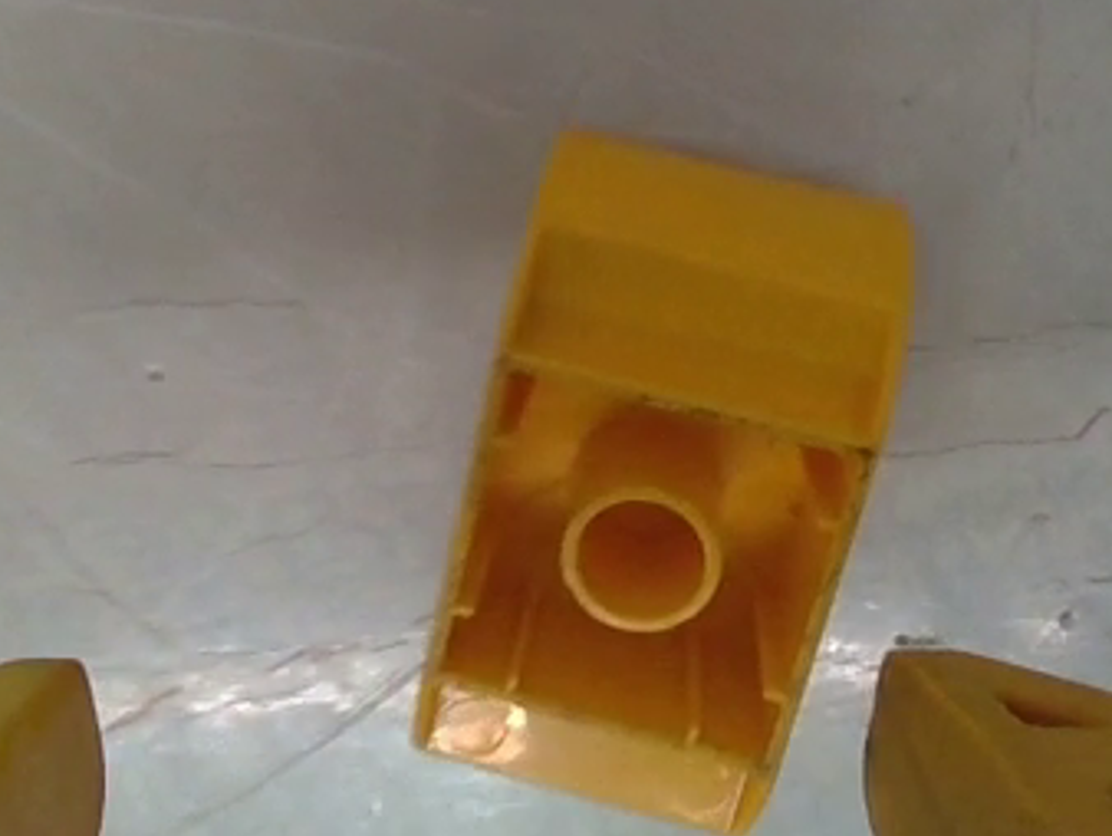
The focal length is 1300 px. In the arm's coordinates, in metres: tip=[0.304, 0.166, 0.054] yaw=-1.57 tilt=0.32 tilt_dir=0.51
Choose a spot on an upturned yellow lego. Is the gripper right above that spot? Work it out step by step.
Upturned yellow lego: at (685, 452)
Spot straight below the gripper: (520, 581)
Gap right in the picture ~ 0.015 m
Gap up in the picture ~ 0.013 m
Picture right, in the arm's axes = (cos(yaw), sin(yaw)) = (cos(-1.57), sin(-1.57)) = (0.001, -1.000)
Picture up, in the arm's axes = (-sin(yaw), cos(yaw)) = (1.000, 0.001)
Move = gap right * picture right + gap up * picture up = 0.015 * (0.001, -1.000) + 0.013 * (1.000, 0.001) = (0.013, -0.015) m
Goal = tip + move = (0.304, 0.166) + (0.013, -0.015) = (0.317, 0.151) m
Distance to move = sqrt(0.013**2 + (-0.015)**2) = 0.01985 m
Lined up (within 0.02 m)? 0.01985 < 0.02, so yes
